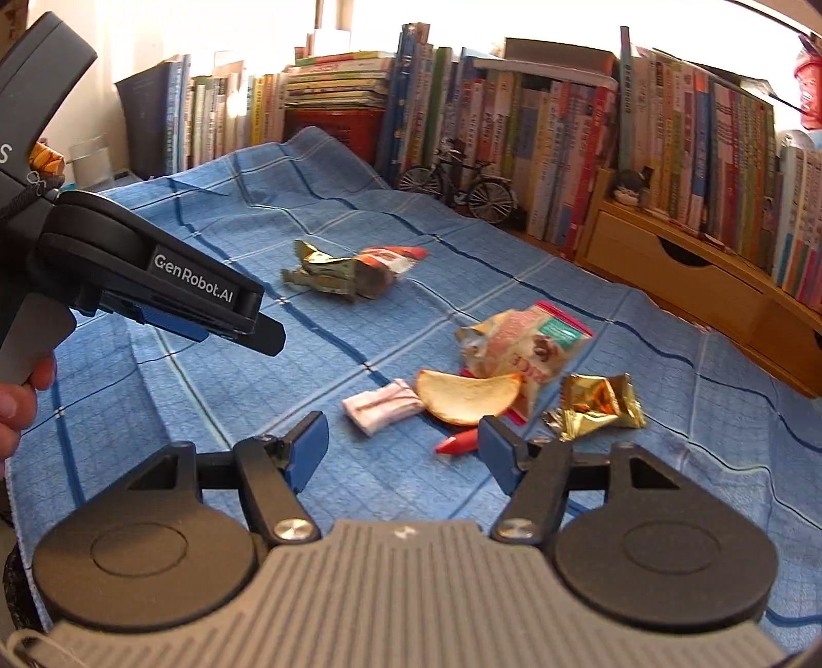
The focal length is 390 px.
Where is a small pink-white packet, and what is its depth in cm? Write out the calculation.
Pixel: (382, 406)
Opposite edges: (375, 389), (391, 424)
Span in pixels = √((391 - 375)² + (424 - 389)²) = 38 px
Actual span ≈ 2.4 cm
Depth = focal length × actual span / span in pixels = 390 × 2.4 / 38 = 24.6 cm
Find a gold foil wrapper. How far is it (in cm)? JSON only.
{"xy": [595, 406], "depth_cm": 21.6}
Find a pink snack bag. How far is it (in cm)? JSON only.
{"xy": [524, 338], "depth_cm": 24.3}
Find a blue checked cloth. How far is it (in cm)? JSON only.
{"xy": [231, 390], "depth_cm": 23.0}
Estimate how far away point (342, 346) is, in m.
0.273
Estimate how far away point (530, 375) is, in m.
0.235
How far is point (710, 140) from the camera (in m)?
0.320
